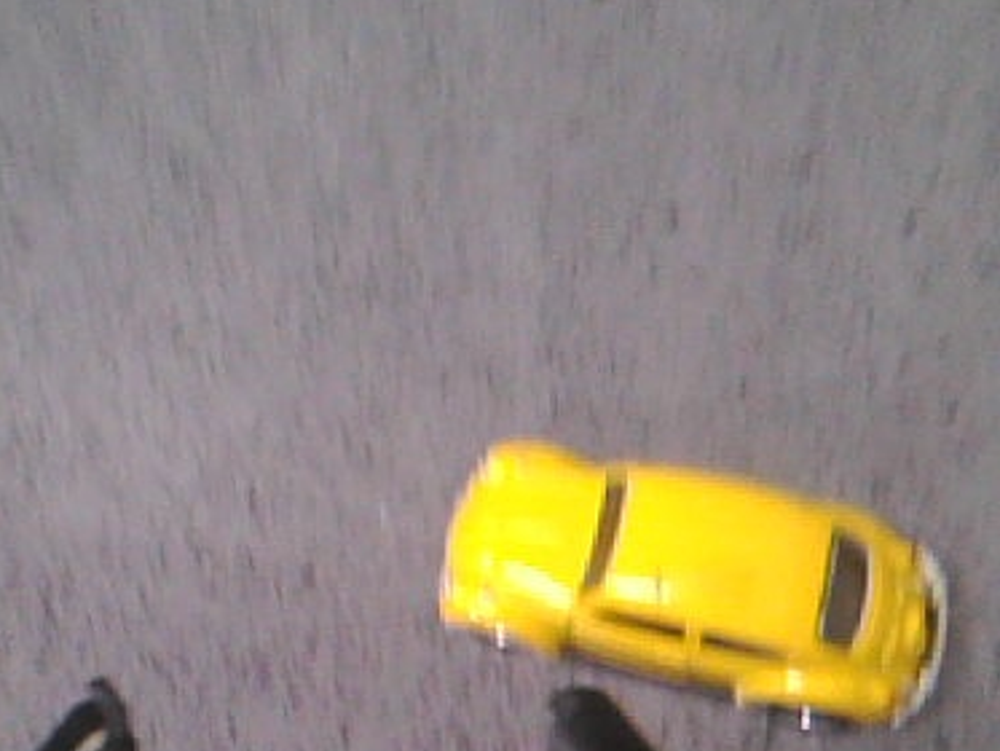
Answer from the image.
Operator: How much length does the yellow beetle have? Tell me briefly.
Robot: Somewhere around 109 mm.
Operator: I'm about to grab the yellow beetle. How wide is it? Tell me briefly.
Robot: Something like 47 mm.
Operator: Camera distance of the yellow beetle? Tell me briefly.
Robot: Somewhere near 277 mm.
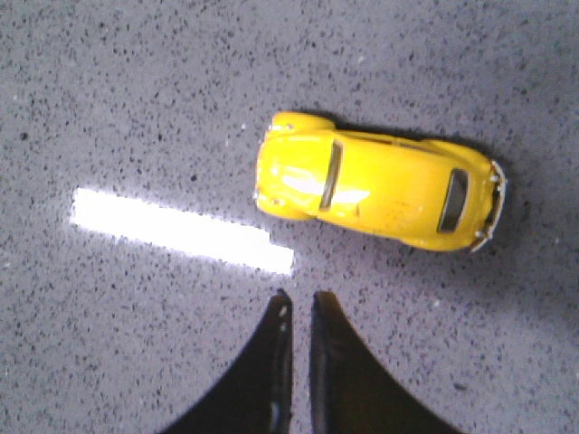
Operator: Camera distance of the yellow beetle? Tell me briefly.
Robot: Somewhere near 176 mm.
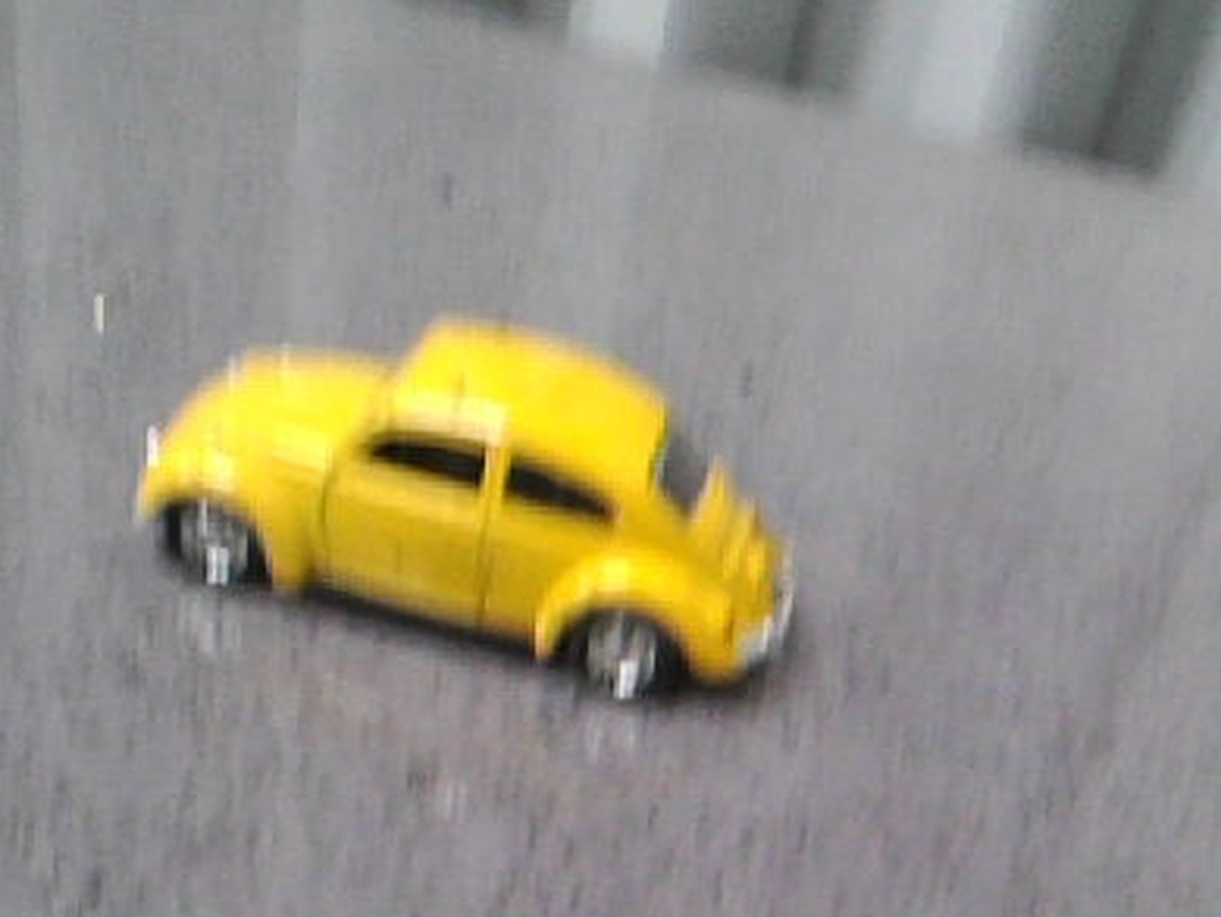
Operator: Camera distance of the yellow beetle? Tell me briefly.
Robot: Somewhere near 242 mm.
